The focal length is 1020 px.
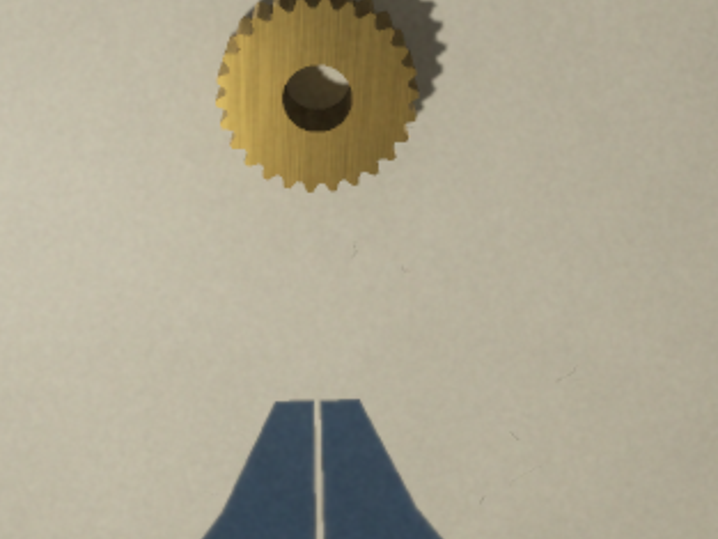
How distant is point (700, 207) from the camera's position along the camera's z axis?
227 millimetres

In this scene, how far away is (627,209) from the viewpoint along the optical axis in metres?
0.227

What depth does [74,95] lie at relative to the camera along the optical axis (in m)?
0.210

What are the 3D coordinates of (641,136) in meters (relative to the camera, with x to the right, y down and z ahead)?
(0.060, -0.028, 0.219)

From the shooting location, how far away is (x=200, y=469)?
256 mm

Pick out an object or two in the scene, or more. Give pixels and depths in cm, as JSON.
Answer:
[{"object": "gear", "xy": [336, 127], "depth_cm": 20.1}]

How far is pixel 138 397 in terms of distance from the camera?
245 millimetres

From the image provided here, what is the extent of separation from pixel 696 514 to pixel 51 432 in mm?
163

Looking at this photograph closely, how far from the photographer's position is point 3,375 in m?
0.241

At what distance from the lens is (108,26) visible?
204 millimetres

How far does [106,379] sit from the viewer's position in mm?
243

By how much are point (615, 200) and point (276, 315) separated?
8.0cm

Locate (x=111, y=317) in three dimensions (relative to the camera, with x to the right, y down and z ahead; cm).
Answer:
(-5.7, 1.1, 23.5)
